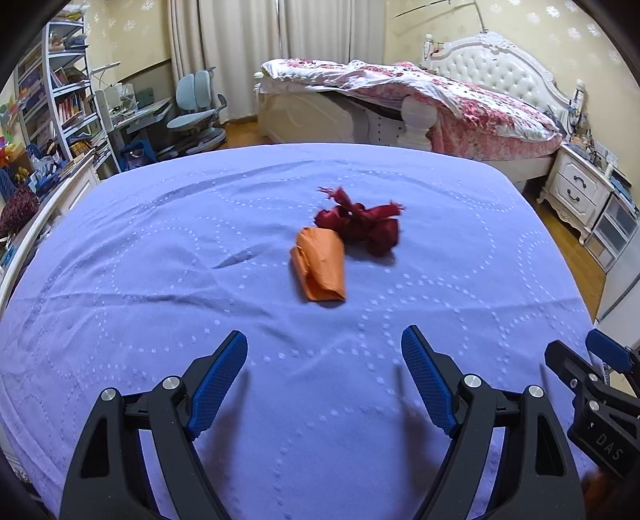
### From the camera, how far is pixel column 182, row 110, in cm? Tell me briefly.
It's roughly 170.8 cm from the lens.

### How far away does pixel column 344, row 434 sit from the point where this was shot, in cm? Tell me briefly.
Its depth is about 9.9 cm.

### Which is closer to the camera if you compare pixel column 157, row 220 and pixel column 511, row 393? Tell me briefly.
Pixel column 511, row 393 is closer.

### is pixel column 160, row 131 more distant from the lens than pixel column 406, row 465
yes

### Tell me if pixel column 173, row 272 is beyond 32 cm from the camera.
no

